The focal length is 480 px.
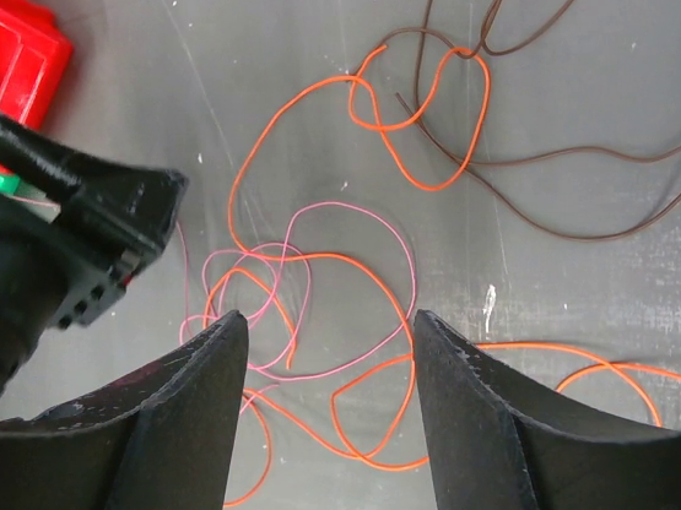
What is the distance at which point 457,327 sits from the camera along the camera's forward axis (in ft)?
0.90

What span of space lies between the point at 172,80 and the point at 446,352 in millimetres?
308

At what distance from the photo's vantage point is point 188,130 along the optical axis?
33.8cm

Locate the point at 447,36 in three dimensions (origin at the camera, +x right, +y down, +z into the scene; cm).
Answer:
(5.7, -11.6, 25.4)

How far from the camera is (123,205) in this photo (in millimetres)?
248

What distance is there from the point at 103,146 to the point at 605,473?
407mm

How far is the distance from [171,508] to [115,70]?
364 mm

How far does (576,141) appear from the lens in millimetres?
235

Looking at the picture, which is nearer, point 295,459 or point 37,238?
point 37,238

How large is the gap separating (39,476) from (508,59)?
0.26 metres

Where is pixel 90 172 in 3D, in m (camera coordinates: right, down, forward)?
(-0.129, -0.043, 0.247)

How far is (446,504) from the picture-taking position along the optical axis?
0.348ft

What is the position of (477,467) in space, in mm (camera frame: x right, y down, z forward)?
(24, 37, 83)

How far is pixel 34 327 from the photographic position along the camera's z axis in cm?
21.5

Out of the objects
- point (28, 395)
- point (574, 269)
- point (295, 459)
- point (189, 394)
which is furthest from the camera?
point (28, 395)

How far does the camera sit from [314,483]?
333 millimetres

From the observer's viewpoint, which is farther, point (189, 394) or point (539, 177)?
point (539, 177)

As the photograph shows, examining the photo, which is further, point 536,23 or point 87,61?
point 87,61

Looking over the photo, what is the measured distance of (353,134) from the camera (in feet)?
0.93

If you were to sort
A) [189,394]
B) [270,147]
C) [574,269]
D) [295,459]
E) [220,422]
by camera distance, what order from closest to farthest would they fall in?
[189,394], [220,422], [574,269], [270,147], [295,459]

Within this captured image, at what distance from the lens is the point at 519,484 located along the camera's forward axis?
0.06 m

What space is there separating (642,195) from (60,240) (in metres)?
0.28

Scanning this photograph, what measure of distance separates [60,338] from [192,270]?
17.9 centimetres
